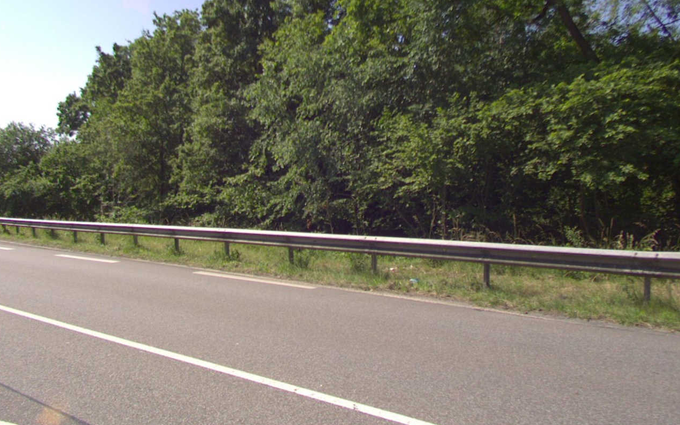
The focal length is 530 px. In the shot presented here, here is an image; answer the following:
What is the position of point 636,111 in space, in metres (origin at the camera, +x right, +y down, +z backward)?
(5.46, -1.82, -10.35)

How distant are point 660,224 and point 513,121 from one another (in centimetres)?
441

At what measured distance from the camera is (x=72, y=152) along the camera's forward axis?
150 feet

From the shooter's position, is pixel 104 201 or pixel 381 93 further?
pixel 104 201

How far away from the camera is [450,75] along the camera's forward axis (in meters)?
14.8

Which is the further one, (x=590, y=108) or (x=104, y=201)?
(x=104, y=201)

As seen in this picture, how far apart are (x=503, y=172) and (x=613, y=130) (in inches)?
187

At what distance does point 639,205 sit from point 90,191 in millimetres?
41013

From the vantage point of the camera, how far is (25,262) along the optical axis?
41.2 ft

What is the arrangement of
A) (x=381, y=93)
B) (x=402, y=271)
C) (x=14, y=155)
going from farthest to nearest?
1. (x=14, y=155)
2. (x=381, y=93)
3. (x=402, y=271)

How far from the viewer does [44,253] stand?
1479 centimetres

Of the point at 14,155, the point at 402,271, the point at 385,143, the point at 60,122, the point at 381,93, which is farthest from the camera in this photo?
the point at 60,122

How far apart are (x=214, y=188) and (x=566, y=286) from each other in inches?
886

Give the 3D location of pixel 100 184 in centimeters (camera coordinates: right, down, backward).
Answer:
(-1976, -219, -4228)

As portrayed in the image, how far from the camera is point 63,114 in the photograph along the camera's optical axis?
191 ft

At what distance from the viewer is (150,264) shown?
1187 cm

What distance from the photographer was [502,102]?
12.9 metres

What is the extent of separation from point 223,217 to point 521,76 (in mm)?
15033

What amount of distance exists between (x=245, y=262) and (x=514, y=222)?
6621 mm

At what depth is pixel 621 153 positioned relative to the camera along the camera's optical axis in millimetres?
11283

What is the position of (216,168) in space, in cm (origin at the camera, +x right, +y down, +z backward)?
(-605, -212, -2561)

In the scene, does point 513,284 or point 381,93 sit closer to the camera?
point 513,284

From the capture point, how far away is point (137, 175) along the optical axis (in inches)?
1378
